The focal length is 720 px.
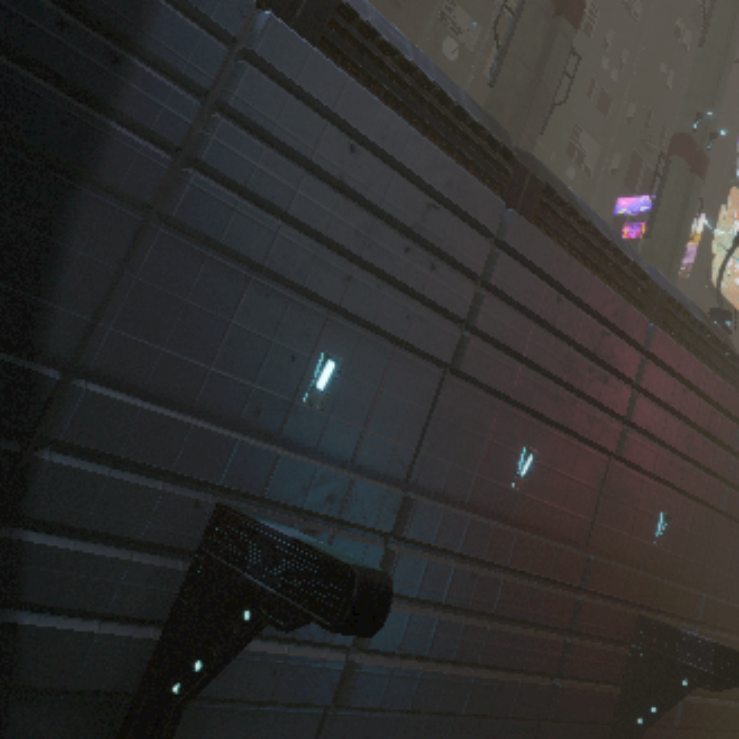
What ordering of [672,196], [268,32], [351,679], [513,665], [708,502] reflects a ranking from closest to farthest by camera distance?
[268,32], [351,679], [513,665], [708,502], [672,196]

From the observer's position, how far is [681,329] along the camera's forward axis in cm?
1945

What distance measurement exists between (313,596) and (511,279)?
793 cm

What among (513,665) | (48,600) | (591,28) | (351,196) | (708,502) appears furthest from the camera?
(591,28)

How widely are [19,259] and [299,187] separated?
3905 mm

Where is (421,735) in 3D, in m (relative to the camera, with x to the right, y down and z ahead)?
(1.12, 6.81, 14.40)

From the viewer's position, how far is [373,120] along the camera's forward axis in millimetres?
12165

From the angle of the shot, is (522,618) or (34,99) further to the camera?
(522,618)

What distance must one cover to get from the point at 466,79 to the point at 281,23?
1865cm

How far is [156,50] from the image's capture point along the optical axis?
33.1 feet

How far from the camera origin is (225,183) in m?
10.9

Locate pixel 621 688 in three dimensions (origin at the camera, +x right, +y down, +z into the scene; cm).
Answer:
(631, 784, 1784)

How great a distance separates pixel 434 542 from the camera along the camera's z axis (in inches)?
546

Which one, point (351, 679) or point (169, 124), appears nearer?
point (169, 124)

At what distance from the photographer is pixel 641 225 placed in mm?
33392

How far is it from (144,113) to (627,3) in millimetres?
32557

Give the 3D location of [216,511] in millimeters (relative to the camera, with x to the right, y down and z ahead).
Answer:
(-2060, 1956, 11236)

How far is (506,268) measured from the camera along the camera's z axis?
1433cm

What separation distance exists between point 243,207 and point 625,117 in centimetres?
2826

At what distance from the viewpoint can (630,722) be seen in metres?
17.6

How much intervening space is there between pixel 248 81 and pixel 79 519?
21.1ft

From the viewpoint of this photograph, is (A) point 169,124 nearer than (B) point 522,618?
Yes

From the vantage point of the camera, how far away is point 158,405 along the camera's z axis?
1113cm
